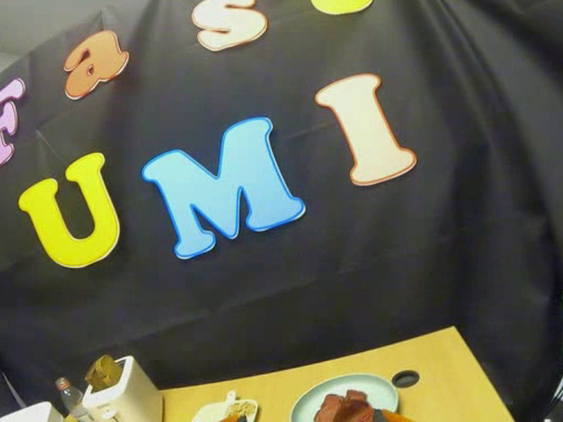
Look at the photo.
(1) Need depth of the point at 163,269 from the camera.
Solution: approx. 0.881 metres
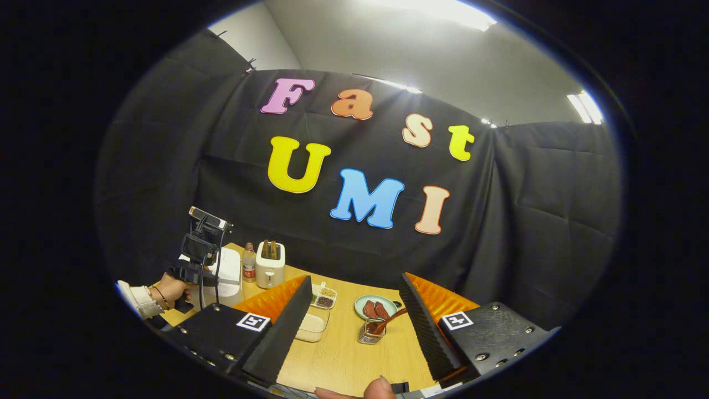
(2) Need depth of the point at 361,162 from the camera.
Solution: approx. 0.905 metres
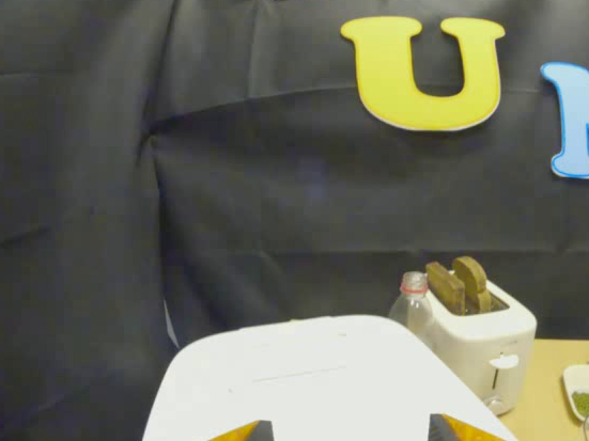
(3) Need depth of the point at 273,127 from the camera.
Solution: approx. 0.791 metres
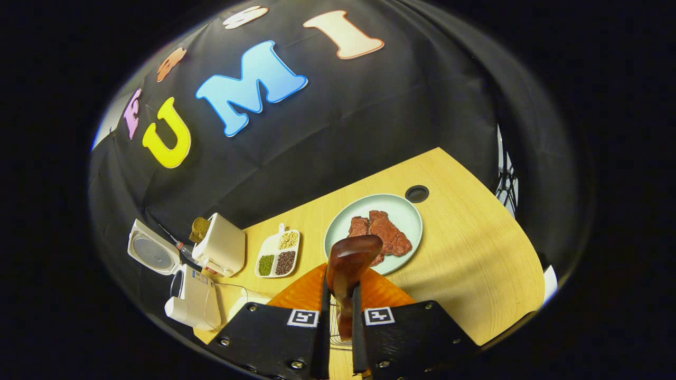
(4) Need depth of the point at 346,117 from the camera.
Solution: approx. 0.471 metres
